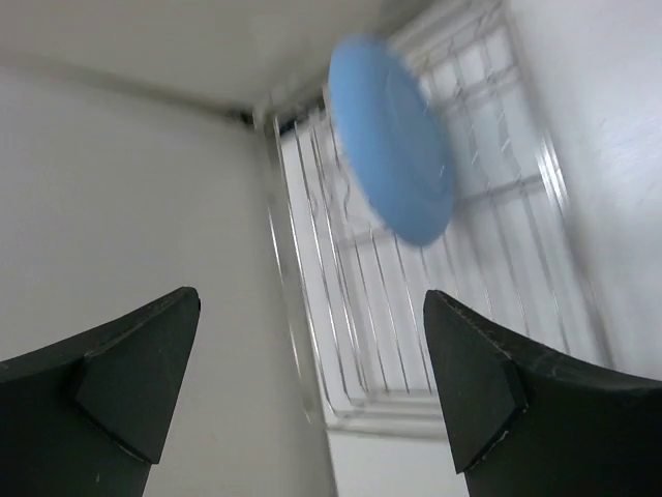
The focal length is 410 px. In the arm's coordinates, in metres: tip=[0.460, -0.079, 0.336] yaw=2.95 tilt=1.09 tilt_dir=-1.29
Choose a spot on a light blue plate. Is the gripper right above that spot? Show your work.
Light blue plate: pixel (393, 140)
Spot straight below the gripper: (539, 275)
Offset right in the picture ~ -0.057 m
Offset up in the picture ~ 0.104 m
Picture right, in the arm's axes = (cos(yaw), sin(yaw)) = (cos(2.95), sin(2.95)) = (-0.982, 0.190)
Picture up, in the arm's axes = (-sin(yaw), cos(yaw)) = (-0.190, -0.982)
Move = offset right * picture right + offset up * picture up = -0.057 * (-0.982, 0.190) + 0.104 * (-0.190, -0.982) = (0.036, -0.113) m
Target = tip + move = (0.460, -0.079) + (0.036, -0.113) = (0.496, -0.192) m
Length of the move = sqrt(0.036**2 + (-0.113)**2) = 0.119 m
Lined up (within 0.02 m)? 0.119 >= 0.02, so no
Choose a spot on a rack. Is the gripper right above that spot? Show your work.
Rack: pixel (414, 300)
Spot straight below the gripper: (539, 275)
Offset right in the picture ~ -0.141 m
Offset up in the picture ~ -0.034 m
Picture right, in the arm's axes = (cos(yaw), sin(yaw)) = (cos(2.95), sin(2.95)) = (-0.982, 0.190)
Picture up, in the arm's axes = (-sin(yaw), cos(yaw)) = (-0.190, -0.982)
Move = offset right * picture right + offset up * picture up = -0.141 * (-0.982, 0.190) + (-0.034) * (-0.190, -0.982) = (0.145, 0.007) m
Target = tip + move = (0.460, -0.079) + (0.145, 0.007) = (0.605, -0.072) m
Length of the move = sqrt(0.145**2 + 0.007**2) = 0.145 m
Lined up (within 0.02 m)? 0.145 >= 0.02, so no
